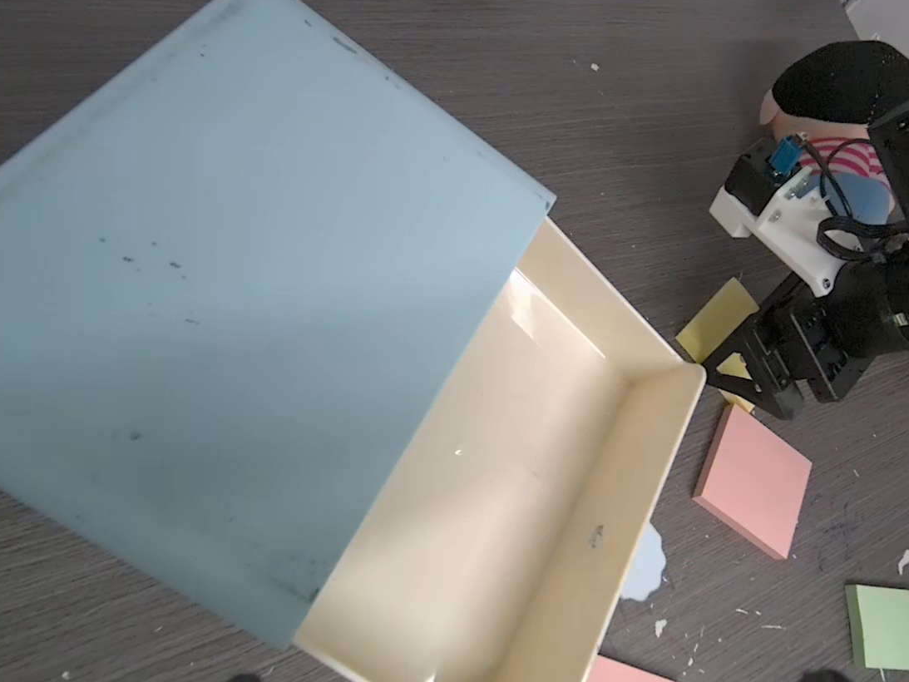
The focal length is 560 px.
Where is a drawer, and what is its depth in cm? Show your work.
Pixel: (195, 257)
Opposite edges: (163, 583), (438, 106)
Size in the image = √((438 - 163)² + (583 - 106)²) = 551 px
Actual size ≈ 16.6 cm
Depth = focal length · actual size / size in the image = 560 · 16.6 / 551 = 16.9 cm
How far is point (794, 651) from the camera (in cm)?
38.3
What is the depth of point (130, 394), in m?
0.14
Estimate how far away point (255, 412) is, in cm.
15.2
